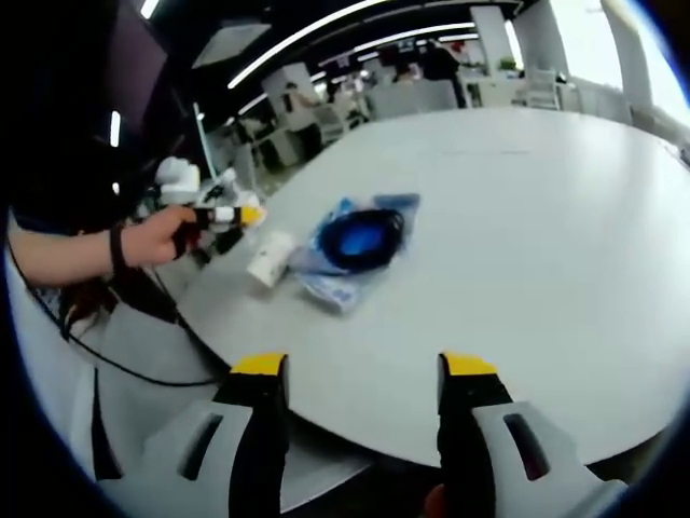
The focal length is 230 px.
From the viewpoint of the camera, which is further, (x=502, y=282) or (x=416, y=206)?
(x=416, y=206)

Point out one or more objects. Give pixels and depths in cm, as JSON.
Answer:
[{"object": "blue packet", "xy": [356, 254], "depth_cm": 29.7}, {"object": "white cylinder", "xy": [270, 259], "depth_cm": 31.3}]

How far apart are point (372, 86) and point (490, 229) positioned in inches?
146.30

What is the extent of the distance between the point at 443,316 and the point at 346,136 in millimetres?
1017

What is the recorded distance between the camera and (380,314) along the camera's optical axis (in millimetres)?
243

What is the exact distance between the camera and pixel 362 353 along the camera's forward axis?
21.5 cm

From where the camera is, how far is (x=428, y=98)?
37.19 inches

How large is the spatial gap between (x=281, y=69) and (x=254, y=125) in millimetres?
1294

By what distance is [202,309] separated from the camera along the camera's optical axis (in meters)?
0.371

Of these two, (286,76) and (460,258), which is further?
(286,76)

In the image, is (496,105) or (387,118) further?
(496,105)

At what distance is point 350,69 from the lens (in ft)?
9.237

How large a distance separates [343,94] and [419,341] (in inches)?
158.74

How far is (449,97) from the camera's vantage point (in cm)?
89.0

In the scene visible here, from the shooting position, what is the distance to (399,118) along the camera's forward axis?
987mm

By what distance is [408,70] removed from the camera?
7.081 feet

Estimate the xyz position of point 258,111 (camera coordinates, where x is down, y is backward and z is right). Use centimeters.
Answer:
(-287.9, -371.5, -200.0)

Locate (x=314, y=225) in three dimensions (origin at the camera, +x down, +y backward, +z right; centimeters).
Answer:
(-5.5, -44.3, -8.2)
